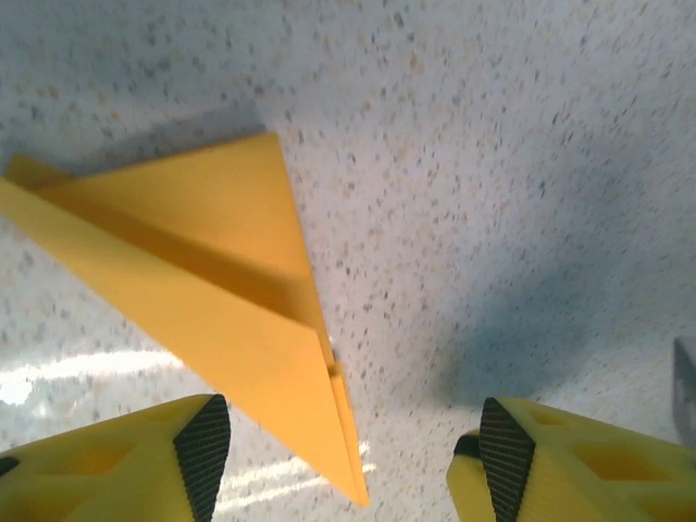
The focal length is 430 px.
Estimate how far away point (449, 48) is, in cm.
16.6
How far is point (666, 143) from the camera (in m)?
0.252
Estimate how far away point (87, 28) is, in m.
0.114
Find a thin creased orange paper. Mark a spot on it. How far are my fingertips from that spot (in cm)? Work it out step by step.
Where the fingertips would meet: at (353, 416), depth ≈ 9.3 cm
Thin creased orange paper: at (187, 239), depth ≈ 14.2 cm
Forward = object depth − fingertip depth = 14.2 − 9.3 = 4.9 cm
Right of the fingertips ≈ -5.5 cm
Down from the fingertips ≈ -4.1 cm
Straight-line distance = √(forward² + right² + down²) = √(4.9² + (-5.5)² + (-4.1)²) = 8.4 cm
